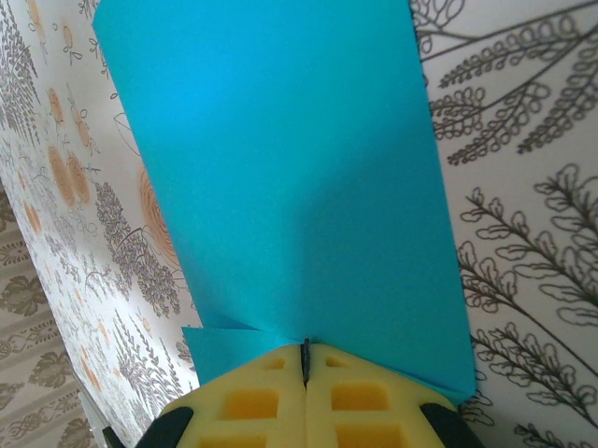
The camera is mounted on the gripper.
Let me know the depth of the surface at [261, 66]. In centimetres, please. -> 8 cm
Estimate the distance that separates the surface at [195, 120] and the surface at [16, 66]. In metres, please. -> 0.21 m
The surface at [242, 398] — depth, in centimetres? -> 7 cm
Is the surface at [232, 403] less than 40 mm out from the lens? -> No
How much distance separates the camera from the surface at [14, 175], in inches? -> 15 in
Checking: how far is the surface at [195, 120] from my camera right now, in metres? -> 0.10 m
